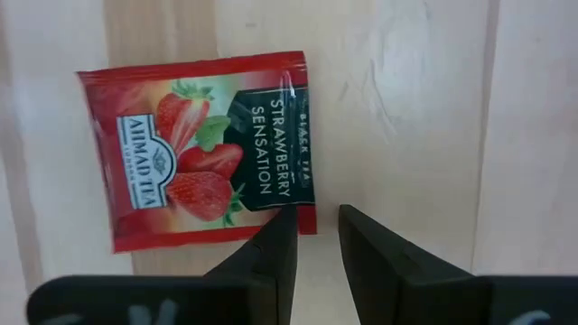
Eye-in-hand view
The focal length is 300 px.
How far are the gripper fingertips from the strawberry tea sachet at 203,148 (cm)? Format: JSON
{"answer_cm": 4.8}
